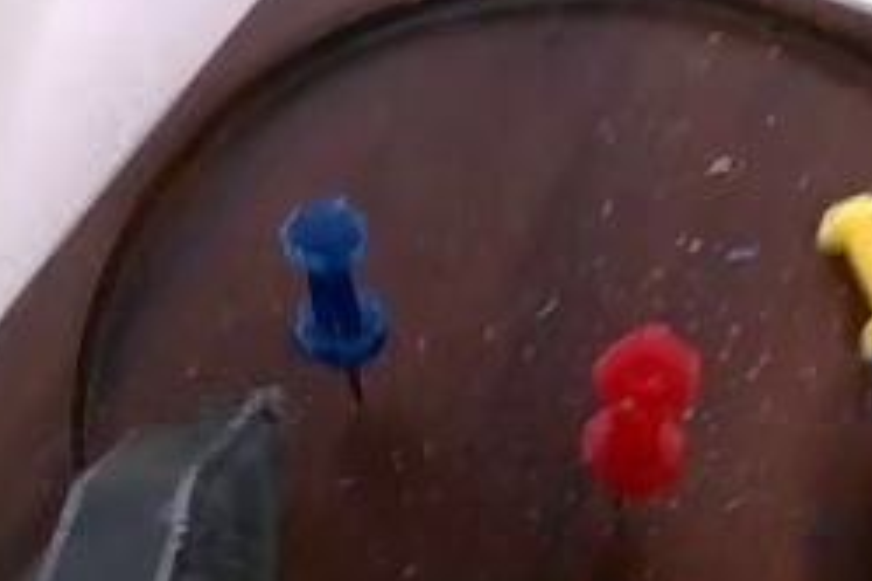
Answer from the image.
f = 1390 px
- If this image were shown on a transparent display and viewed from its front, is the blue pin at pixel (x=323, y=281) to the right or left of the red pin at pixel (x=639, y=411)?
- Left.
- Someone behind the camera has a finger on the blue pin at pixel (x=323, y=281). Should I tell them to slide it right or left to reach the red pin at pixel (x=639, y=411)?
- Right.
